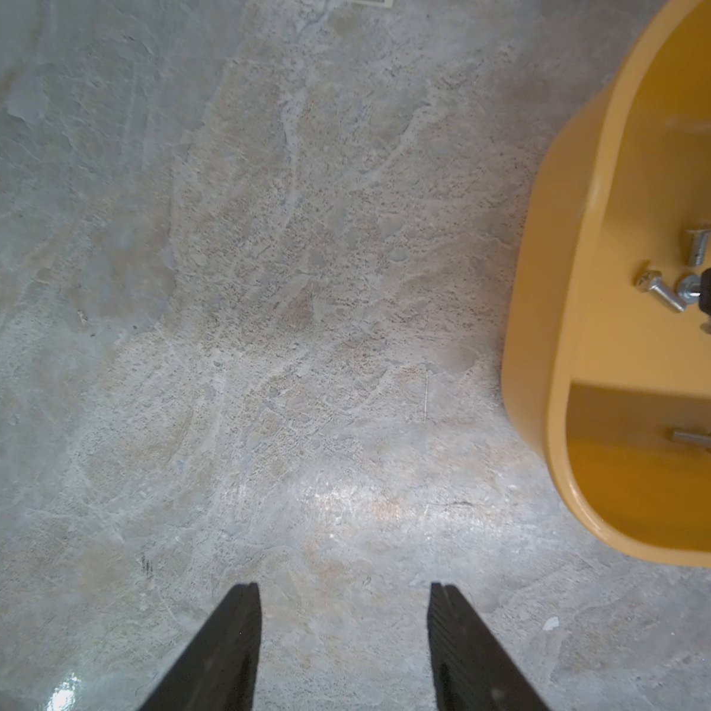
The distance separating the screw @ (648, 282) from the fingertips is 17.1 cm.
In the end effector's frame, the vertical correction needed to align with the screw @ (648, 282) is 4.4 cm up.
